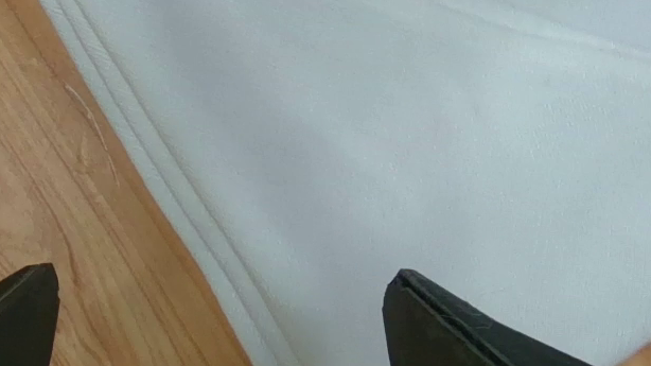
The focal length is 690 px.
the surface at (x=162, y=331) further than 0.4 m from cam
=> No.
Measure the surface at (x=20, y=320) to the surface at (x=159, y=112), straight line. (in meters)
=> 0.099 m.
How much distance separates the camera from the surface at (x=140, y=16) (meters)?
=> 0.208 m.
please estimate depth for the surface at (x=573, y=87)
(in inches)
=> 9.6 in.
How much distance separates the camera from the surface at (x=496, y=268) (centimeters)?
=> 23.1 cm.
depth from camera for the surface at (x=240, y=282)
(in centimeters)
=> 20.7 cm.
